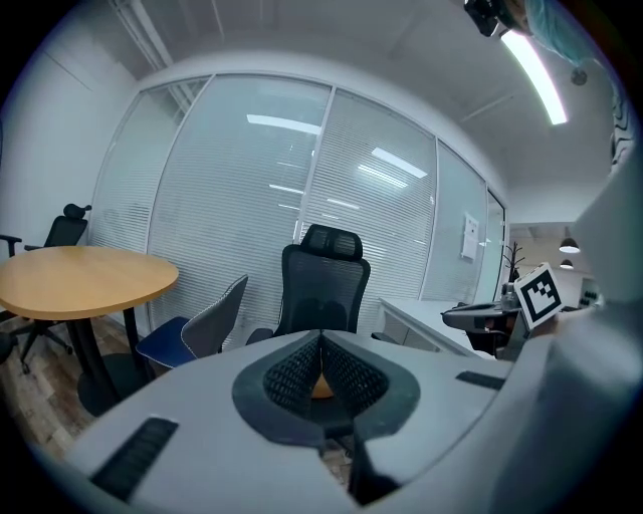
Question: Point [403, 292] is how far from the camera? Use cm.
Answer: 114.1 cm

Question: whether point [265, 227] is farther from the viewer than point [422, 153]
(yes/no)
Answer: no

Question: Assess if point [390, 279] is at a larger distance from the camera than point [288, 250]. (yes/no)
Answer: yes

